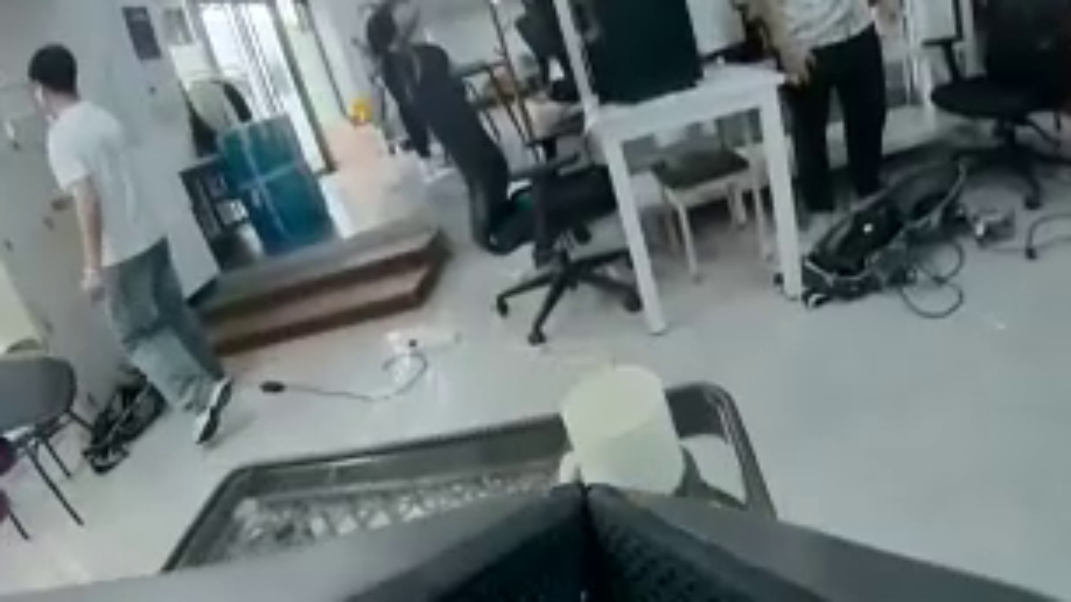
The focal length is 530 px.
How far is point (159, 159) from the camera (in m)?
2.92
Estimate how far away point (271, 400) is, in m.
2.03
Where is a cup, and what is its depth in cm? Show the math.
Position in the image: (621, 425)
Endpoints: (565, 430), (677, 430)
Span in pixels = 677 − 565 = 112 px
True span ≈ 8.6 cm
Depth = focal length × true span ÷ span in pixels = 530 × 8.6 ÷ 112 = 40.7 cm
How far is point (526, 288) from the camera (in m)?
2.19
